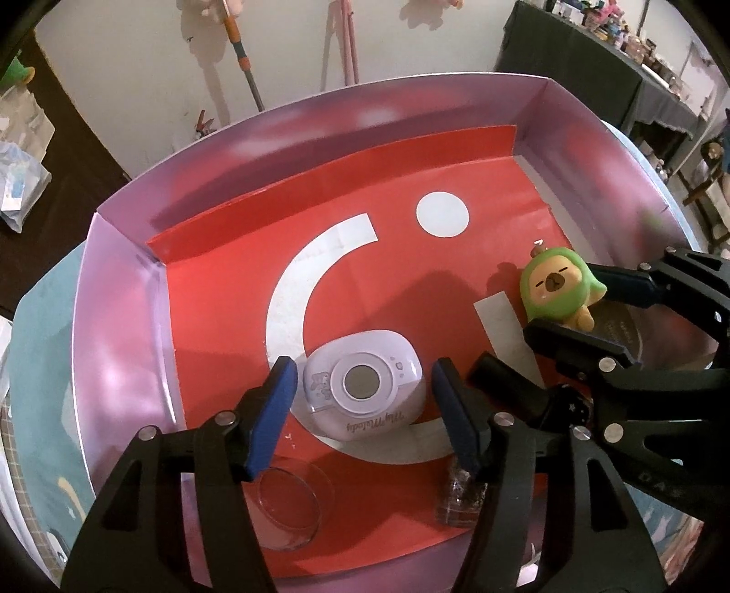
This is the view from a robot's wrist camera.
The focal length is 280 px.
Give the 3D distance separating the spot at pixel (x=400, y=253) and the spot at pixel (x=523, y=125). ~15.1 cm
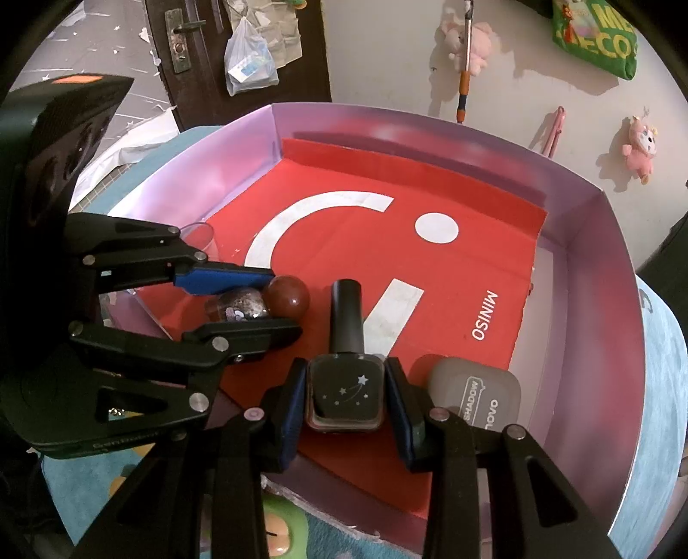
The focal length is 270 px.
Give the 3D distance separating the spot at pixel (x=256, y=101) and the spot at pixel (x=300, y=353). ~106.9 cm
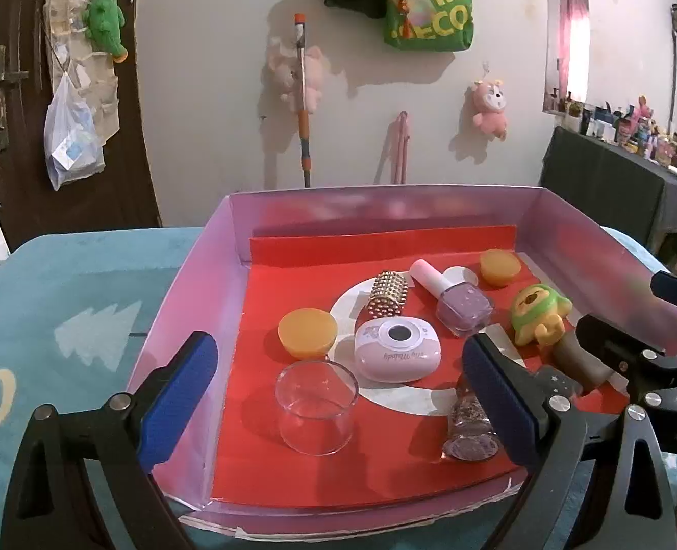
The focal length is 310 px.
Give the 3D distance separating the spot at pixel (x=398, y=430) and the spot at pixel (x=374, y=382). ~3.5 cm
